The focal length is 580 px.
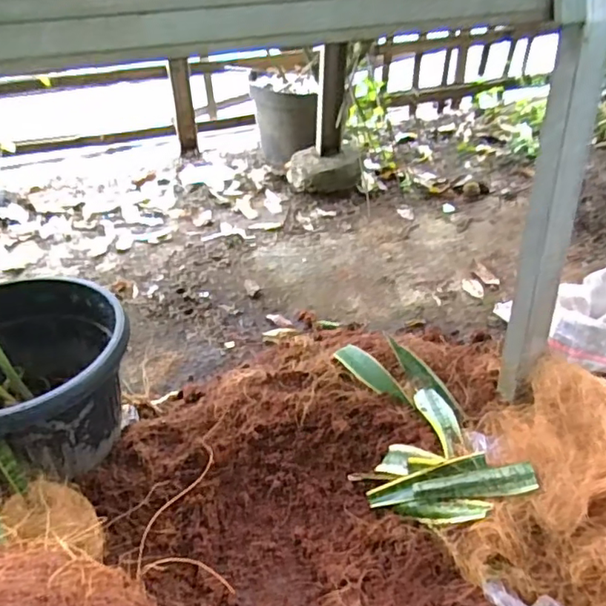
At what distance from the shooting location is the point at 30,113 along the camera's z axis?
5.656 feet

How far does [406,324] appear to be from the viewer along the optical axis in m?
1.25

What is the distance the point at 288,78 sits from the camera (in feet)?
6.23

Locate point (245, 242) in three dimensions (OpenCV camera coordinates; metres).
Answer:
(-0.151, -0.159, 1.525)

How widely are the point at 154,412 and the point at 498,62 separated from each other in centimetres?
194.1

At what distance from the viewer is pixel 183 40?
5.874 ft

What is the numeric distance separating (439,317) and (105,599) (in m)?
1.08

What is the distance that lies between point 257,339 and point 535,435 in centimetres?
57.8

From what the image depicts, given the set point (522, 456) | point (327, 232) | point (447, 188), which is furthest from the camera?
point (447, 188)

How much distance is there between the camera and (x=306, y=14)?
1.79 meters

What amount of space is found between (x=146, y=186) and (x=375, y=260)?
0.80 metres

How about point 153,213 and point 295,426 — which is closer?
point 295,426

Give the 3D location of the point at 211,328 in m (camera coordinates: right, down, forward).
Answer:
(-0.198, 0.055, 1.252)

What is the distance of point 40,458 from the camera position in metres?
0.79

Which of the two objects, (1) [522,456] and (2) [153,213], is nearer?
(1) [522,456]

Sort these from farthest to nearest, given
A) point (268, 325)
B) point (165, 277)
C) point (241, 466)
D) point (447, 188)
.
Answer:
point (447, 188) → point (165, 277) → point (268, 325) → point (241, 466)

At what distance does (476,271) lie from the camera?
1.40 meters

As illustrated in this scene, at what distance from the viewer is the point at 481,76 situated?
2.26m

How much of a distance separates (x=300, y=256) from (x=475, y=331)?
1.641ft

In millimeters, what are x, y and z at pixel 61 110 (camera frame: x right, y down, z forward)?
(-748, -598, 1781)

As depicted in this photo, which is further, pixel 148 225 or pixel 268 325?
pixel 148 225

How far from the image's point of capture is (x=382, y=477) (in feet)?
2.95

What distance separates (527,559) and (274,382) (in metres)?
0.49
